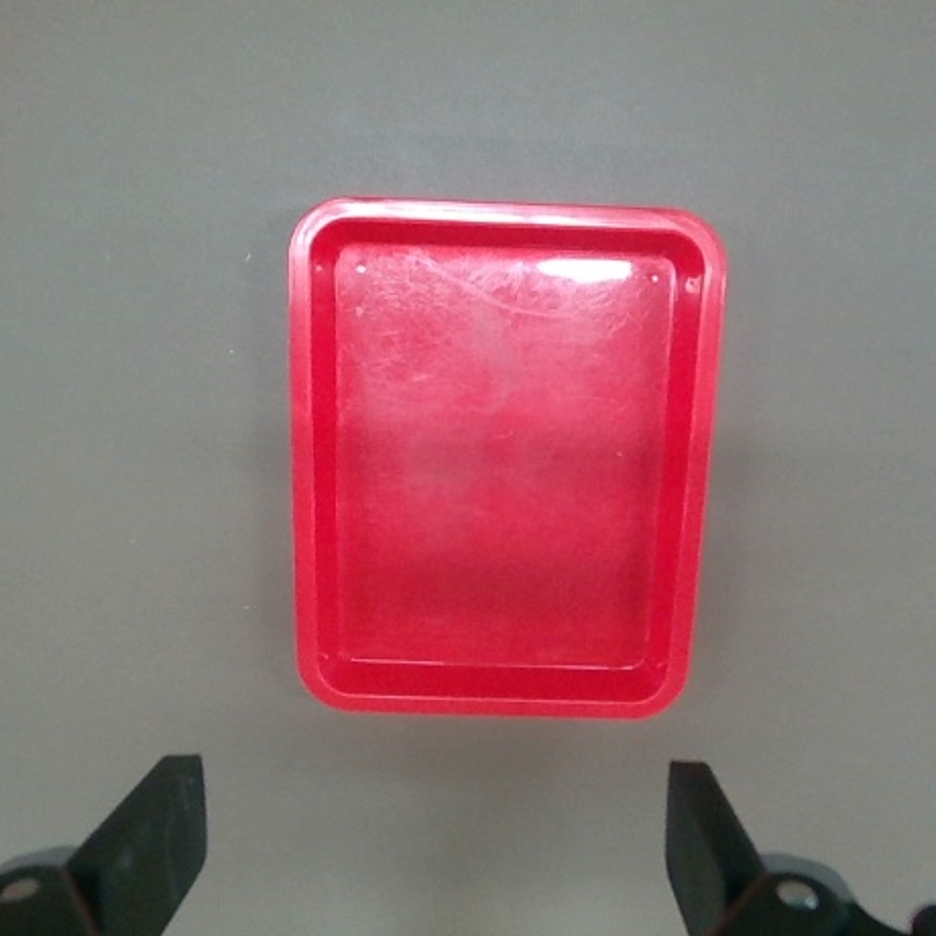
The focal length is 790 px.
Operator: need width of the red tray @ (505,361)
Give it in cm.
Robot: 26
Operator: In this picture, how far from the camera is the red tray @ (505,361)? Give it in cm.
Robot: 51
